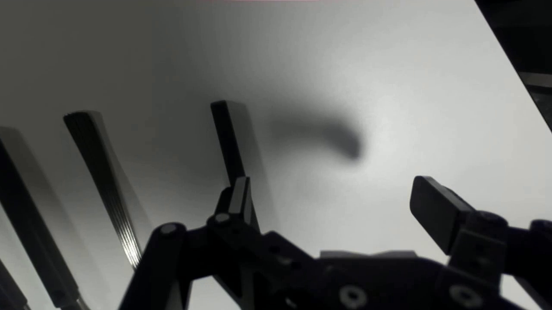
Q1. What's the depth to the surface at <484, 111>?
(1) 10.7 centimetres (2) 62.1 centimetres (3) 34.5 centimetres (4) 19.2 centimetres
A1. (4) 19.2 centimetres

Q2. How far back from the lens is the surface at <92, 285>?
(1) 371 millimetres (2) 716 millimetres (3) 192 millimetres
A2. (3) 192 millimetres

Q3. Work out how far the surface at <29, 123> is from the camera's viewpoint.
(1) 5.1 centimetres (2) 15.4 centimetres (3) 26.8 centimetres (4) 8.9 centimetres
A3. (2) 15.4 centimetres

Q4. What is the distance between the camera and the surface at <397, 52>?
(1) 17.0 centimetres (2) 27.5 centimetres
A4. (1) 17.0 centimetres

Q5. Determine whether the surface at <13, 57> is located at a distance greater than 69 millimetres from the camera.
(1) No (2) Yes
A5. (2) Yes

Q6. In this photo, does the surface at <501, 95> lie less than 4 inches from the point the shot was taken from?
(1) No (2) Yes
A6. (1) No

